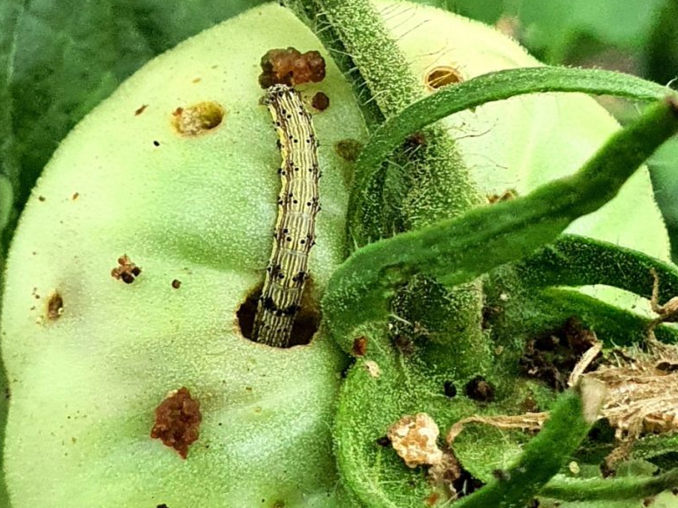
Side to side, the width of the striped caterpillar is about 0.004 meters.
Between the dried brown debris near [178, 421] and the striped caterpillar near [290, 218], the distance is 0.024 meters.
Given the striped caterpillar and the curled sepal near [492, 229], the farther one from the lens is the striped caterpillar.
By my estimate, the dried brown debris near [178, 421] is 0.168 meters from the camera.
